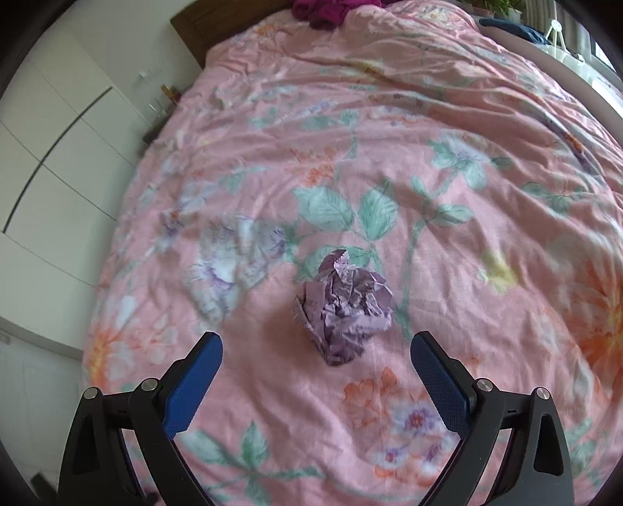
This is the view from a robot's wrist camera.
**Question:** hey which is further back, the spot at (x=285, y=438) or the spot at (x=210, y=150)
**Answer:** spot at (x=210, y=150)

**Question:** hey which is further back, the spot at (x=203, y=224) or the spot at (x=395, y=331)
**Answer:** spot at (x=203, y=224)

**Question:** hey which is further back, the spot at (x=201, y=407) or the spot at (x=398, y=103)
**Answer:** spot at (x=398, y=103)

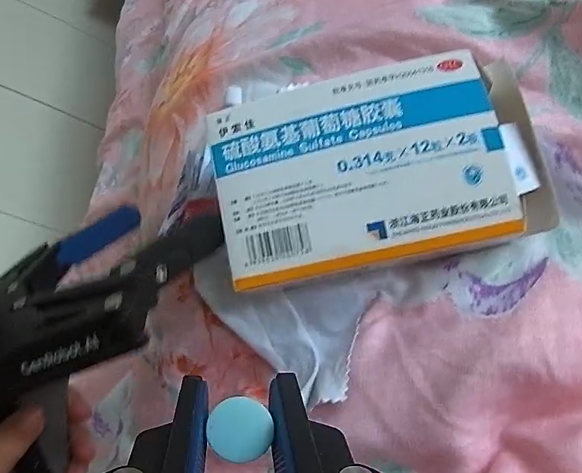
**Question:** hey which is further back, the spot at (x=313, y=114) or the spot at (x=182, y=291)
**Answer:** spot at (x=182, y=291)

**Question:** hey which is further back, the spot at (x=53, y=164) or the spot at (x=91, y=250)
**Answer:** spot at (x=53, y=164)

**Question:** hey which is further back, the spot at (x=292, y=339) or the spot at (x=4, y=95)
**Answer:** spot at (x=4, y=95)

